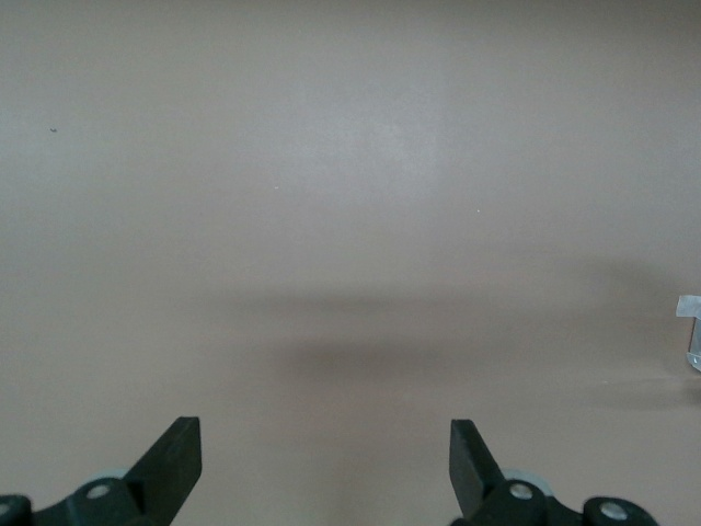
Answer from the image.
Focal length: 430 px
Compute the depth of the spot at 512,334 in camera coordinates.
59.9 centimeters
i need the depth for the spot at 249,187
57.9 centimeters
How far away does the spot at 123,510 sit from the point where this was shot?
9.7 centimeters
